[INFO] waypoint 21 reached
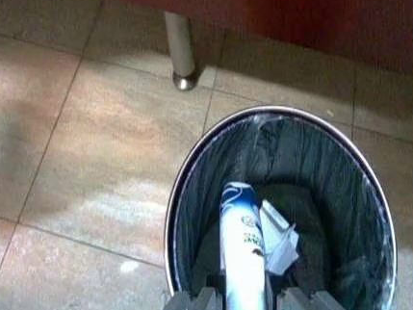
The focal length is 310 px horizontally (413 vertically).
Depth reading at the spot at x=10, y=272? 23.0 inches
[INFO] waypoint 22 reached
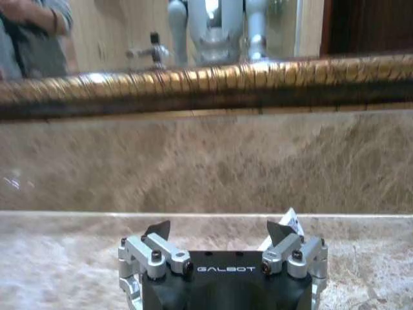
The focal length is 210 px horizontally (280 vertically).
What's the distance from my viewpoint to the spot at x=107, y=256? 11.3 inches
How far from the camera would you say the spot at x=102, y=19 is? 83.2 inches
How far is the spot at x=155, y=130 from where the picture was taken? 13.0 inches
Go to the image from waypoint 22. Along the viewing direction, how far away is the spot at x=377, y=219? 12.4 inches
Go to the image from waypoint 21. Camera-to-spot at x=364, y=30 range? 16.9 inches
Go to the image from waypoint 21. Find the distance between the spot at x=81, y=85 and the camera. 28.3 inches
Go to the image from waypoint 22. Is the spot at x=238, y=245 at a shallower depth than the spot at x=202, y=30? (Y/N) Y
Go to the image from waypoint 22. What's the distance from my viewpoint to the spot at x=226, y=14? 40.1 inches
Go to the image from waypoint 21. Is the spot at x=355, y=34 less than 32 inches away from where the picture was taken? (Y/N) Y
